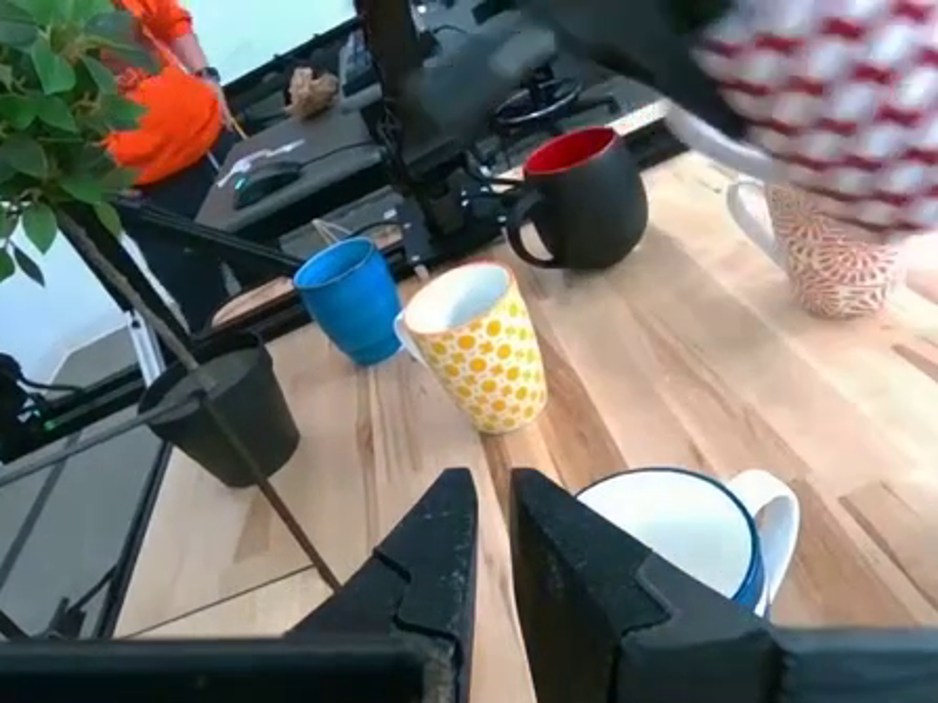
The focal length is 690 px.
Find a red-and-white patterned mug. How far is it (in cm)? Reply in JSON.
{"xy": [846, 269], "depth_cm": 43.4}
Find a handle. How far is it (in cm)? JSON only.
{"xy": [762, 492], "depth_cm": 27.6}
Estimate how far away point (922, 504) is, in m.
0.34
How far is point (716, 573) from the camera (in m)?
0.25
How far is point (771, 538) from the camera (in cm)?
27.9
